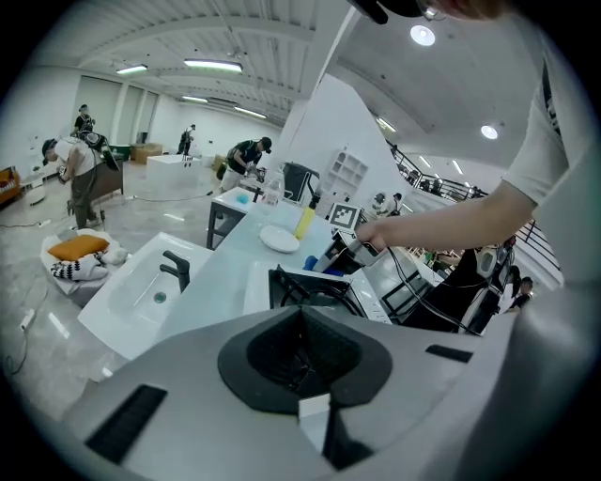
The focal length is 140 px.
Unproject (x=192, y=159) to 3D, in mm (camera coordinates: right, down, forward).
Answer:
(-2880, -2156, 3059)

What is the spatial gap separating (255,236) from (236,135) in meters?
6.194

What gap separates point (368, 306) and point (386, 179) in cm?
464.5

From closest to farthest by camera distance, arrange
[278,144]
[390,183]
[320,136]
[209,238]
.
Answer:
[209,238], [278,144], [320,136], [390,183]

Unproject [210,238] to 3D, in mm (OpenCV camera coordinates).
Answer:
(-930, 4, 1372)

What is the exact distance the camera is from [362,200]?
153.01 inches

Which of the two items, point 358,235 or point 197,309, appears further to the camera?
point 358,235

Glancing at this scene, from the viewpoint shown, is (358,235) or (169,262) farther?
(169,262)

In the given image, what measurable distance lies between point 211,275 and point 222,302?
0.249 feet

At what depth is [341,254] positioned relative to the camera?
0.334 metres

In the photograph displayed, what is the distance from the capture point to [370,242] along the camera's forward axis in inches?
12.32

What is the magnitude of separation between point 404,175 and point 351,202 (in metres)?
3.662

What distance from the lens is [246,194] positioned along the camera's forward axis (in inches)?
67.86

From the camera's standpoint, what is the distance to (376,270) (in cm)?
265.4

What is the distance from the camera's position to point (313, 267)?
37.7 cm

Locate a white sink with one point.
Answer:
[141, 291]

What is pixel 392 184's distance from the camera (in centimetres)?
380.6

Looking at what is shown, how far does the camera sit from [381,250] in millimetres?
300
